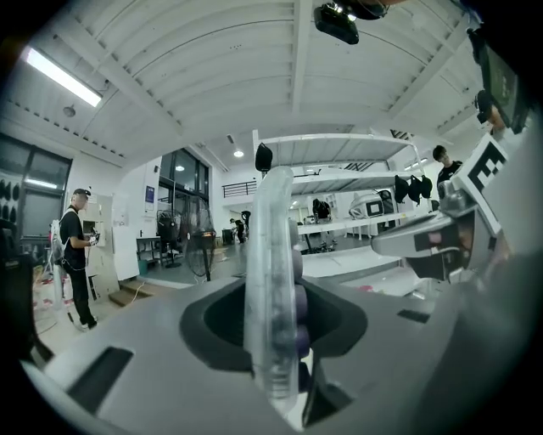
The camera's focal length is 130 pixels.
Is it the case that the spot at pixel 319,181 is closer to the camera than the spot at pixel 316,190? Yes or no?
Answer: Yes.
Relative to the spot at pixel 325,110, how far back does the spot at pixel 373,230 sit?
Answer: About 1.64 m.
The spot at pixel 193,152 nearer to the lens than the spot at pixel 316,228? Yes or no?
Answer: No.
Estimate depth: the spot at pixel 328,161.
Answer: About 1.59 m.
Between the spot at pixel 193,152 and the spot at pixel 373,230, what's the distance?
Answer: About 7.52 m.
